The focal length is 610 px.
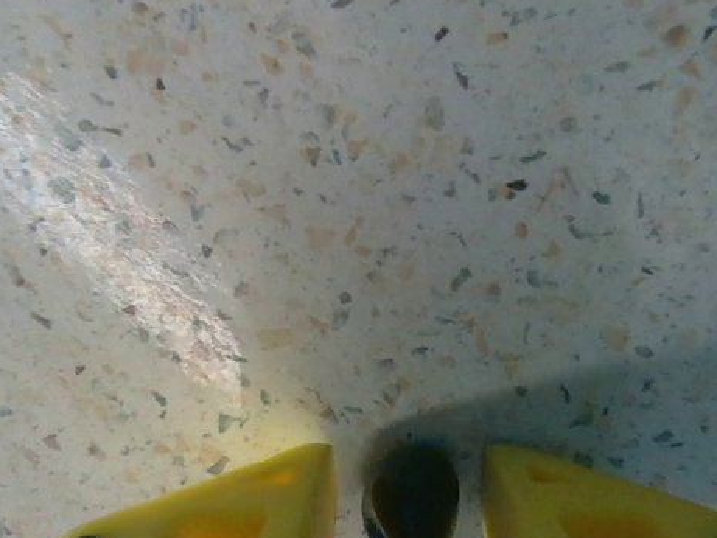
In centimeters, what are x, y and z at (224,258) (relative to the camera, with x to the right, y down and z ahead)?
(-1.8, -0.1, 8.5)

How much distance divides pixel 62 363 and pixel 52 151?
1.30 inches

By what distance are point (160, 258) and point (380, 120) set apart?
0.119ft

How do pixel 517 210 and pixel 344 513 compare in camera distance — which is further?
pixel 344 513

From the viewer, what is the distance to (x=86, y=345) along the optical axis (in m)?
0.093

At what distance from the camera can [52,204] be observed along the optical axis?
0.085 meters

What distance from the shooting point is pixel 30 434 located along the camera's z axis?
0.102m

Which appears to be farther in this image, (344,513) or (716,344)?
(344,513)

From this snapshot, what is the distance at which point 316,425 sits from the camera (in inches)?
3.69

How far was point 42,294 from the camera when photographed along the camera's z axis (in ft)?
0.299

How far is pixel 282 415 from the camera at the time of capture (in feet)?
0.308

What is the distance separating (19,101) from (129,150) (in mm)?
15

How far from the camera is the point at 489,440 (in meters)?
0.091

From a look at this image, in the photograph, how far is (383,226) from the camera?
8.0cm

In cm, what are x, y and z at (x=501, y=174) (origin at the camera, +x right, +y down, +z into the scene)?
(1.8, -1.2, 7.5)

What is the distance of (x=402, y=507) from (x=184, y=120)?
0.059 metres

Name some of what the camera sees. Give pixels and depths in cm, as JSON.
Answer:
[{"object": "worktop", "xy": [366, 98], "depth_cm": 7.3}, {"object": "black earbud", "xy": [414, 503], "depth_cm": 8.4}]
